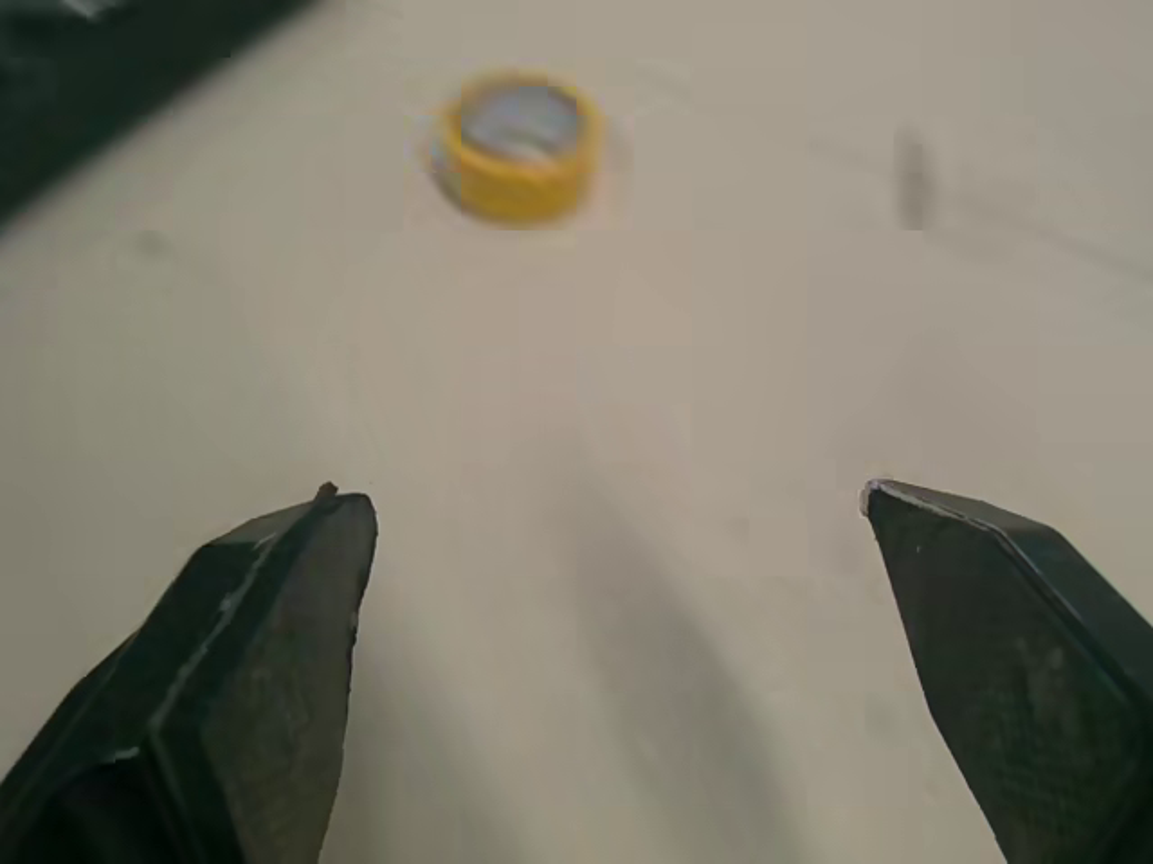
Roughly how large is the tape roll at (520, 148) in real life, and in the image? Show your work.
True span ~ 4.3 cm
Edges: (442, 137), (595, 159)
Span in pixels = sqrt((595 - 442)**2 + (159 - 137)**2) = 155 px
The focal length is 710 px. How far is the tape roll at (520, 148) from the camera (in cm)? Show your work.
Distance from the camera = focal length * true span / span in pixels = 710 * 4.3 / 155 = 19.7 cm
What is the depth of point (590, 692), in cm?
13.6
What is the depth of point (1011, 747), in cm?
6.9
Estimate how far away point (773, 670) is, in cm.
13.8
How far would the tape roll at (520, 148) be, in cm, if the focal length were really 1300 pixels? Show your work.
Distance from the camera = focal length * true span / span in pixels = 1300 * 4.3 / 155 = 36.1 cm
